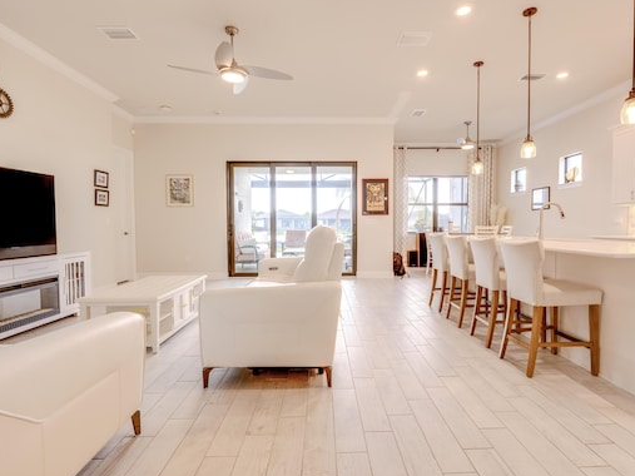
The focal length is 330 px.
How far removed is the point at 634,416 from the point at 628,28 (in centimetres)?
353

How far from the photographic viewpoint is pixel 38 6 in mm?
3077

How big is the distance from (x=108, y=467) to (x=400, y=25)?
386 cm

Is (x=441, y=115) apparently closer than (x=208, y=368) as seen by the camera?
No

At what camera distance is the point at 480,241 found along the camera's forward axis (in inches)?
113

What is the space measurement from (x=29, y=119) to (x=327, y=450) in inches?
178

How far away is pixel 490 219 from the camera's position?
7505 mm

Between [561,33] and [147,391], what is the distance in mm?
4765

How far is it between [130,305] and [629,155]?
6085 mm

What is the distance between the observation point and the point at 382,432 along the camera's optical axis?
1.67 meters

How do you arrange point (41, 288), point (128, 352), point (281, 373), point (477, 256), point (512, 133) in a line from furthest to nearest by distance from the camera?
1. point (512, 133)
2. point (41, 288)
3. point (477, 256)
4. point (281, 373)
5. point (128, 352)

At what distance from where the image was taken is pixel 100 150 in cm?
495

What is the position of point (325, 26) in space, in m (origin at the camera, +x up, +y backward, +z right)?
(2.07, -3.21, 0.08)

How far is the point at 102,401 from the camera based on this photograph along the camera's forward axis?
1.38m

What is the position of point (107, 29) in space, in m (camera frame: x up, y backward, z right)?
(2.09, -3.41, -2.09)

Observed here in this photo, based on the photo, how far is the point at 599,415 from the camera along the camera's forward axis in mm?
1741

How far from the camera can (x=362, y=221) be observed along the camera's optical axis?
6261mm

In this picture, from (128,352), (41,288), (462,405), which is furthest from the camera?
(41,288)

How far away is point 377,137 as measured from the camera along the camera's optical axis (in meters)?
6.15

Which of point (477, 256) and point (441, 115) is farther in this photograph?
point (441, 115)

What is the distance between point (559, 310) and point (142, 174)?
6621 mm

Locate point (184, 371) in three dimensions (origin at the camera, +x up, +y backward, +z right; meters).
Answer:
(-0.97, -2.49, -0.96)

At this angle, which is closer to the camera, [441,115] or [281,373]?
[281,373]
